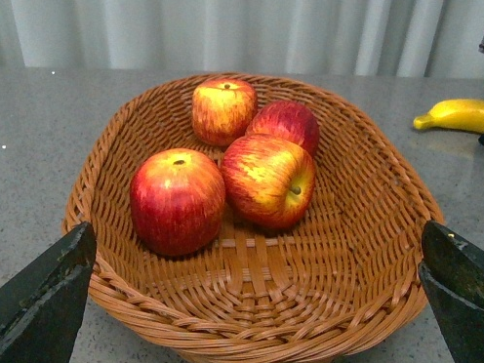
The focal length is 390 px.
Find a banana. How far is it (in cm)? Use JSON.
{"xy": [463, 113], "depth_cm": 47.5}
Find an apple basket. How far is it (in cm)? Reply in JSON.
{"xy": [307, 296], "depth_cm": 24.9}
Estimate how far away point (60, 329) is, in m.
0.083
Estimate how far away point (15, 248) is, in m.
0.298
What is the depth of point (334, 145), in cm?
37.0
